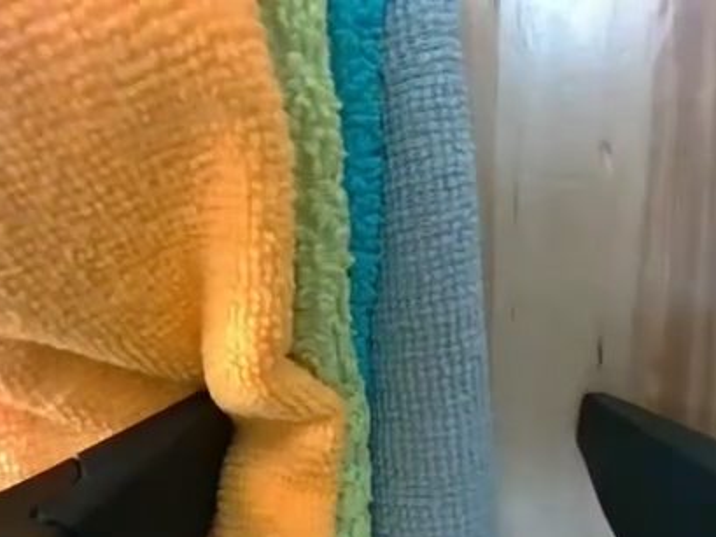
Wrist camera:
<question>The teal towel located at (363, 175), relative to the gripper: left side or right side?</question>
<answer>left</answer>
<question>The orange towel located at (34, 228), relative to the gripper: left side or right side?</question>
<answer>left</answer>
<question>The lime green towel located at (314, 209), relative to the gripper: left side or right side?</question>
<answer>left</answer>
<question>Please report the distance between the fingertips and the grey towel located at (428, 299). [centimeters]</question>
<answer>roughly 2.5 centimeters</answer>
